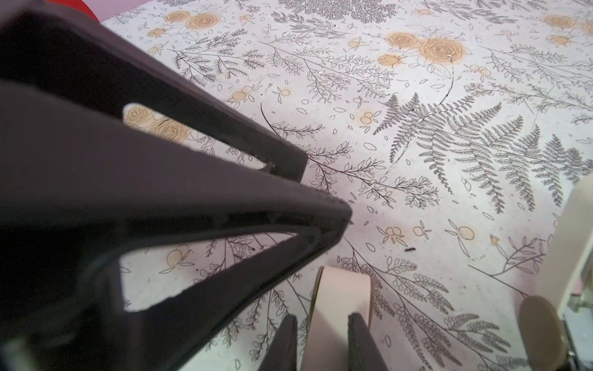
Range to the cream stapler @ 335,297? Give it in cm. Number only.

10.1

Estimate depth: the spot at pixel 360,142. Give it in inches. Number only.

7.7

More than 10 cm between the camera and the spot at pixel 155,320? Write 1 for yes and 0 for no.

0

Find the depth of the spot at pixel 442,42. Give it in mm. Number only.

254

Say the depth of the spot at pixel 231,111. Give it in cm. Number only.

8.4

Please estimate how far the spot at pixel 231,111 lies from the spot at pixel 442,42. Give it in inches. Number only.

10.5

